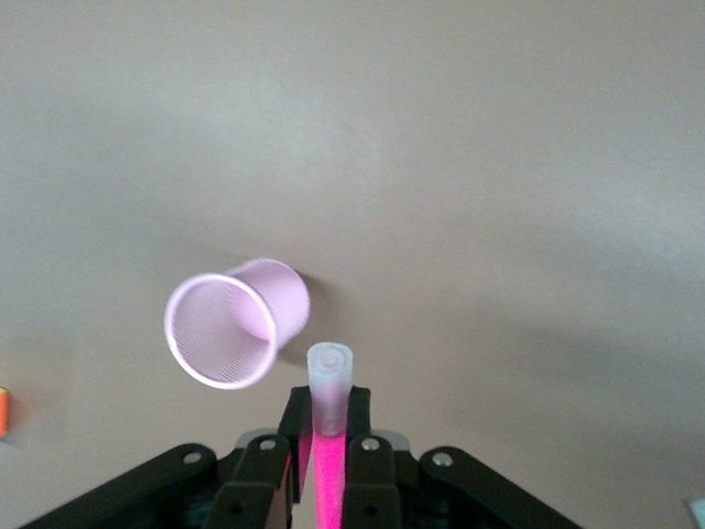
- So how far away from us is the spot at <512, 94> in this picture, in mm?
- About 334 mm.
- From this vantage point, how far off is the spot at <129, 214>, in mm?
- 420 mm or so.
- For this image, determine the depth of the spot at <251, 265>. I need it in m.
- It's 0.378 m away.
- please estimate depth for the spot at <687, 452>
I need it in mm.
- 360 mm, roughly.
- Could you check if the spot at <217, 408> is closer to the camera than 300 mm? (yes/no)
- no
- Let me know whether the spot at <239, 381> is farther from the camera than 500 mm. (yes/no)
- no
